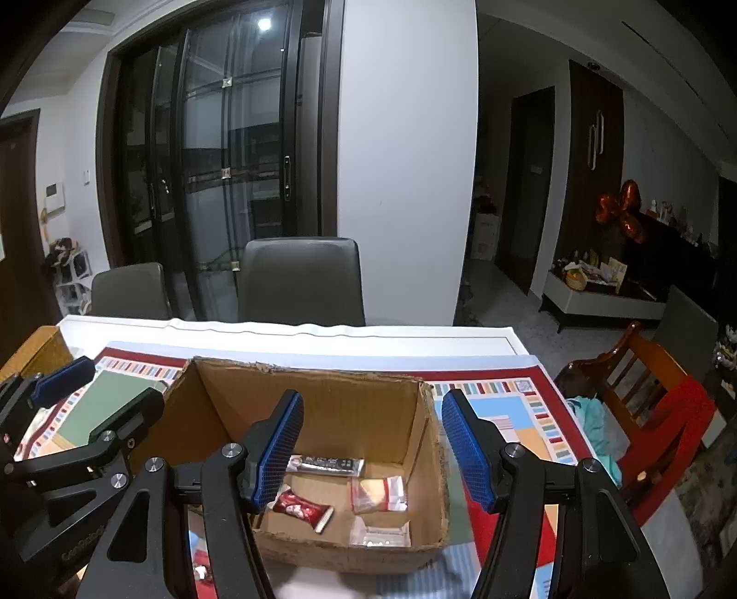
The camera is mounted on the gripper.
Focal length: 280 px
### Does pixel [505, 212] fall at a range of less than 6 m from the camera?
Yep

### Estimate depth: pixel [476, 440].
Somewhere near 0.08 m.

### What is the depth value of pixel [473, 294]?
About 2.47 m.

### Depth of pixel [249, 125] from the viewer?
It's 1.04 m away.

